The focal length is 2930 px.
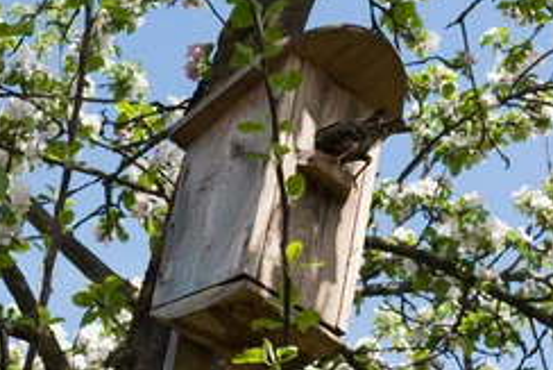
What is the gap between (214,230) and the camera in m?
5.84

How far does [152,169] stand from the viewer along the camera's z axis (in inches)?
351

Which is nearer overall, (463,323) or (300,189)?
(300,189)

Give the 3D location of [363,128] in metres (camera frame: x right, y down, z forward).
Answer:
(0.18, -0.12, 6.06)

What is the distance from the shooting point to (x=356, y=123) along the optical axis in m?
6.06

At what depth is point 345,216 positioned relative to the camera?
20.5ft

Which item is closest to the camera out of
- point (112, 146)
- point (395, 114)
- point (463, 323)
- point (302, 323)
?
point (302, 323)

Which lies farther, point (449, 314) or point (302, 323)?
point (449, 314)

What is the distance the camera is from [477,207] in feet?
35.9

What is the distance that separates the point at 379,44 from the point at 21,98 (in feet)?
5.43

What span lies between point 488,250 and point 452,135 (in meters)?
0.50

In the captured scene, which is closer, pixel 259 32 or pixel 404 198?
pixel 259 32

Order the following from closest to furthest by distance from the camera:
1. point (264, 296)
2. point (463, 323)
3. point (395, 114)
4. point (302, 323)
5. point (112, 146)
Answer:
point (302, 323) → point (264, 296) → point (395, 114) → point (112, 146) → point (463, 323)

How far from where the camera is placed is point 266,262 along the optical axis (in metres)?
5.60

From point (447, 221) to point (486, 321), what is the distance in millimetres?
1318

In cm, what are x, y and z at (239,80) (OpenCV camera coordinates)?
(-8, -22, 609)

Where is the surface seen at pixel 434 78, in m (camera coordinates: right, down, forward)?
(0.59, -0.40, 11.02)

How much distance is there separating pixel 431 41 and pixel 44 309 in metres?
8.20

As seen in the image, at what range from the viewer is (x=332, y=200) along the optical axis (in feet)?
20.3

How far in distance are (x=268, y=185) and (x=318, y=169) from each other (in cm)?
25

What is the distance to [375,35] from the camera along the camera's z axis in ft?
20.2

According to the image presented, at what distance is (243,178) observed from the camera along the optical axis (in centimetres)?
592

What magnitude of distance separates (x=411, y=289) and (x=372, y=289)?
0.49 metres
